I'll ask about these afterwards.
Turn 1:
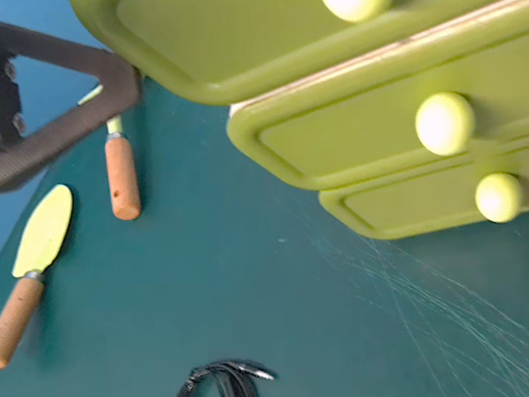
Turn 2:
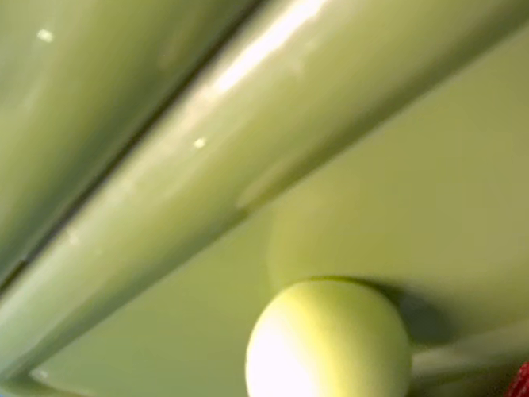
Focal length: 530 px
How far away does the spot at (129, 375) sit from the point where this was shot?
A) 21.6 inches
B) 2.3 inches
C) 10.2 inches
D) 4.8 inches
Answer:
D
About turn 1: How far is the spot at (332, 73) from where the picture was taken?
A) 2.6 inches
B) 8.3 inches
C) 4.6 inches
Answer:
B
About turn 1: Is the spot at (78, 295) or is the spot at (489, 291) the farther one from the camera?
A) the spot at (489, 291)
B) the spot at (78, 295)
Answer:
B
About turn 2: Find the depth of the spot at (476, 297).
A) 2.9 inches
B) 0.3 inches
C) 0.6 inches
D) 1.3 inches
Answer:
A
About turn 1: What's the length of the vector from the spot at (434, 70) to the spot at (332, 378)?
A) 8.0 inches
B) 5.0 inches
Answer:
A
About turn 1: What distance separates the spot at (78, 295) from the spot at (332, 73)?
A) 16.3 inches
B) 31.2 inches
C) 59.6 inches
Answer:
A
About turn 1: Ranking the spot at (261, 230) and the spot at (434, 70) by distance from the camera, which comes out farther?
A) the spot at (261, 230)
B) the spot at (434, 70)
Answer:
A
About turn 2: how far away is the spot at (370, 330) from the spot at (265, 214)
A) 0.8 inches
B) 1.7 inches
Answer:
A
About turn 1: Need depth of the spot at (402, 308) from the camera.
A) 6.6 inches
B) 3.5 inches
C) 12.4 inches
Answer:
C
